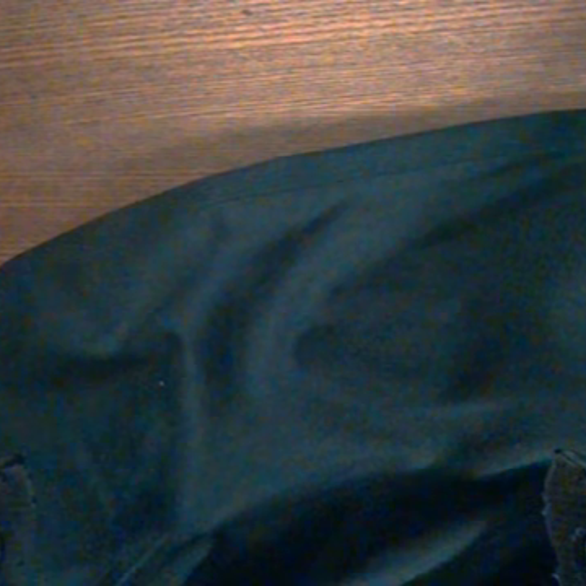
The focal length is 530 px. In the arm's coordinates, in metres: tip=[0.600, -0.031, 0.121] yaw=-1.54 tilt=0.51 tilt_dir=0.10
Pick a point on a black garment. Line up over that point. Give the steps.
Black garment: pixel (285, 368)
Where the gripper would land: (301, 391)
Error right in the picture ≈ -0.007 m
Error up in the picture ≈ 0.009 m
Picture right, in the arm's axes = (cos(yaw), sin(yaw)) = (cos(-1.54), sin(-1.54)) = (0.031, -1.000)
Picture up, in the arm's axes = (-sin(yaw), cos(yaw)) = (1.000, 0.031)
Move = error right × picture right + error up × picture up = -0.007 × (0.031, -1.000) + 0.009 × (1.000, 0.031) = (0.009, 0.007) m
Goal = tip + move = (0.600, -0.031) + (0.009, 0.007) = (0.609, -0.024) m
Length of the move = √(0.009² + 0.007²) = 0.011 m
Lined up before moving (within 0.02 m)? 0.011 < 0.02, so yes
